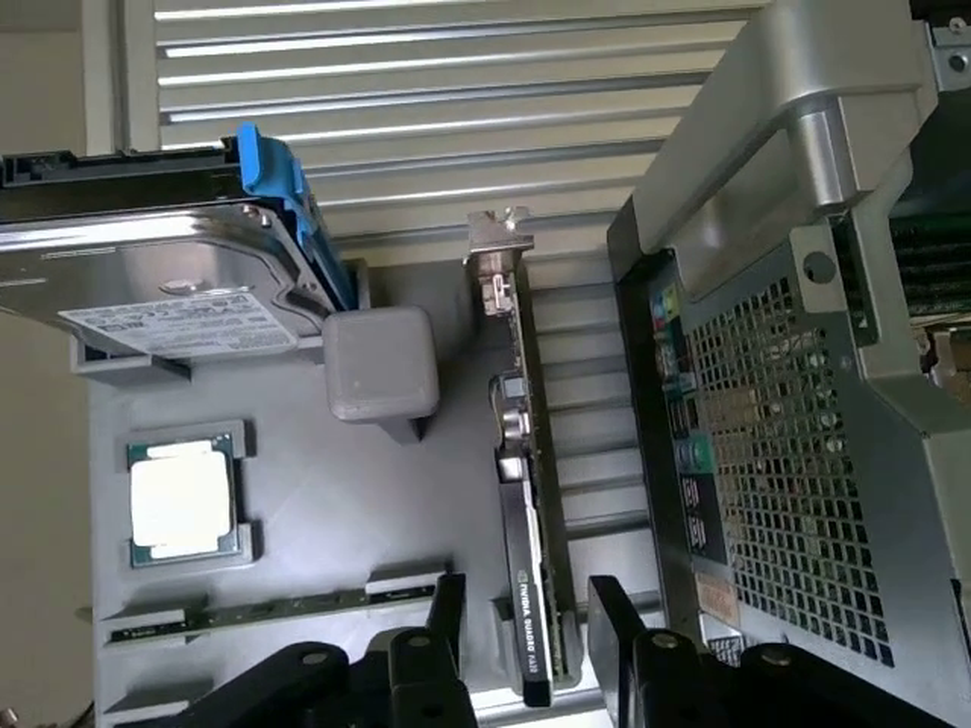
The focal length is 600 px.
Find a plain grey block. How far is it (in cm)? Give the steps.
Pixel: (381, 364)
Edge pixels: (376, 308), (385, 423)
Size in the image = √((385 - 376)² + (423 - 308)²) = 115 px
Physical size ≈ 3.0 cm
Distance from the camera = focal length · physical size / size in the image = 600 · 3.0 / 115 = 15.7 cm
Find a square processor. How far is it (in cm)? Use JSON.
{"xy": [182, 501], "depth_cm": 26.4}
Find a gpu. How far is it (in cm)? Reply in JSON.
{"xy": [525, 457], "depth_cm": 21.4}
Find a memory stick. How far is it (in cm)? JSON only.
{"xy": [258, 610], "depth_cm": 26.1}
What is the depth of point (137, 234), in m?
0.15
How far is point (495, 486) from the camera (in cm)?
28.8
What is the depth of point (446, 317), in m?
0.30
